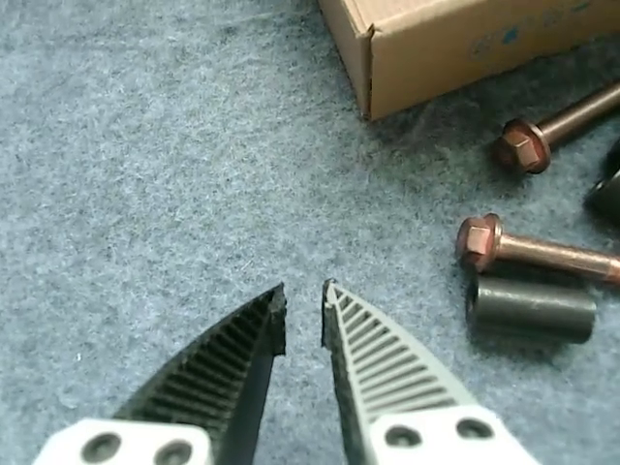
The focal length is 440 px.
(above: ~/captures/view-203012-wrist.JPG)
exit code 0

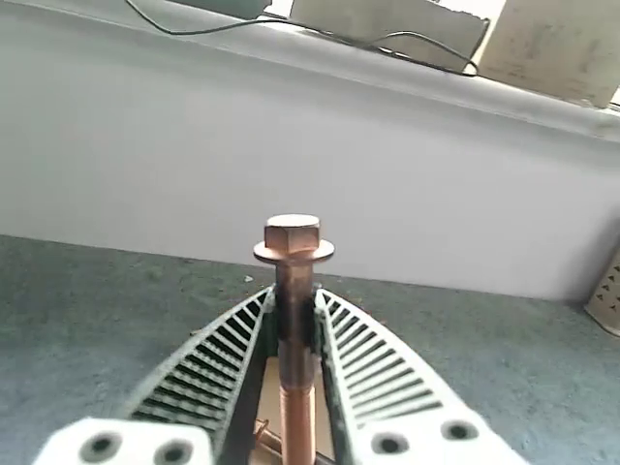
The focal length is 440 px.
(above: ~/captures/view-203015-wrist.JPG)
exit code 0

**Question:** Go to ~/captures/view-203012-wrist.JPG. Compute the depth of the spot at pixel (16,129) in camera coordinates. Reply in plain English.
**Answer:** The spot at pixel (16,129) sits 19.4 cm from the camera.

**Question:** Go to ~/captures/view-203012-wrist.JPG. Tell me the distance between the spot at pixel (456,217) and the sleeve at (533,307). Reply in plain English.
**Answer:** Taking depth into account, the spot at pixel (456,217) and the sleeve at (533,307) are 4.0 cm apart.

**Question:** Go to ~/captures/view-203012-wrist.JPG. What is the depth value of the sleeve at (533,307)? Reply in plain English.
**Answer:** The camera depth at the sleeve at (533,307) is 13.5 cm.

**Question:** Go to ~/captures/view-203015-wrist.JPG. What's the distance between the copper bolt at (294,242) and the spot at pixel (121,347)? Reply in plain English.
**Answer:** A straight line from the copper bolt at (294,242) to the spot at pixel (121,347) would be 32.6 cm long.

